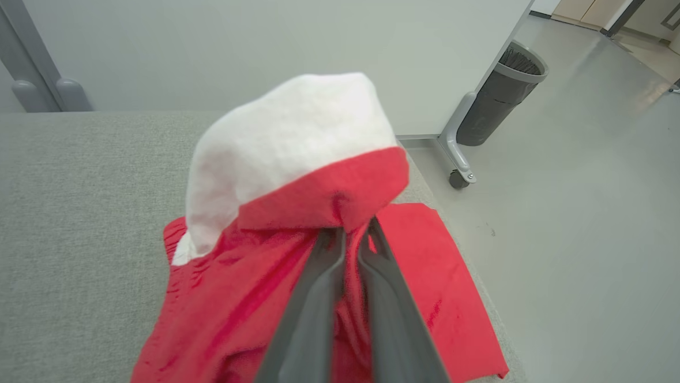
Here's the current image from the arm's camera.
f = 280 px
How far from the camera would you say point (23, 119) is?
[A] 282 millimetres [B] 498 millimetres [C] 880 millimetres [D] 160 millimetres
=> A
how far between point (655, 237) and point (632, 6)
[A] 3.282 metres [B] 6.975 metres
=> A
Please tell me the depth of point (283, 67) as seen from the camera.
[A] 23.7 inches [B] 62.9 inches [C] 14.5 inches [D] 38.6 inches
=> A
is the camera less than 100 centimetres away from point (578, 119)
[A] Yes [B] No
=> B
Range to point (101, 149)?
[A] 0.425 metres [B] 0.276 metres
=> B
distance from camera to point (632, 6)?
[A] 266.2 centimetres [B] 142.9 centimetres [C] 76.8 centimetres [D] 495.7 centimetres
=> A
